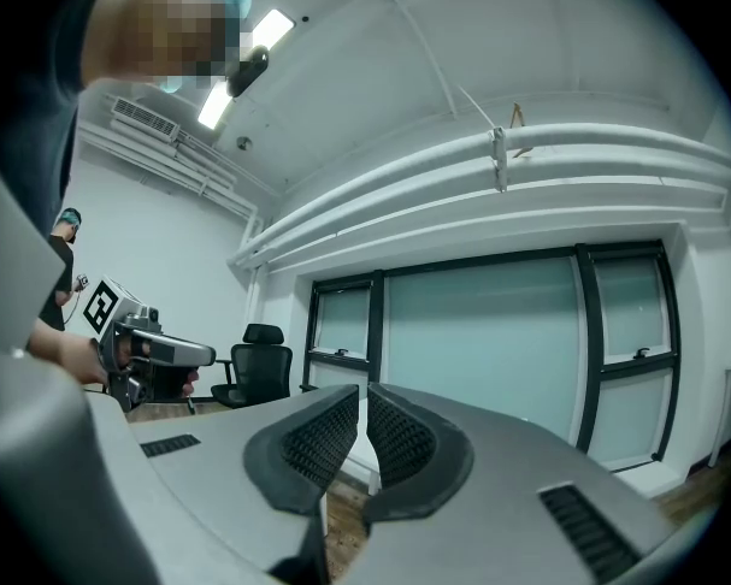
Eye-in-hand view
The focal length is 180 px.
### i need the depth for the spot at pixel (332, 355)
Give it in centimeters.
It's about 190.0 cm away.

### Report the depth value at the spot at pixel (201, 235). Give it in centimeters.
About 191.4 cm.

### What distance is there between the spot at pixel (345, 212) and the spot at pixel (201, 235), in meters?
Approximately 2.144 m.

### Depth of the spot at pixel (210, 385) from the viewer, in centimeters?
About 180.1 cm.

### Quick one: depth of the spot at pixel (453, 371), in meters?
It's roughly 1.297 m from the lens.

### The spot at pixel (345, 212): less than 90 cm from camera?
No.

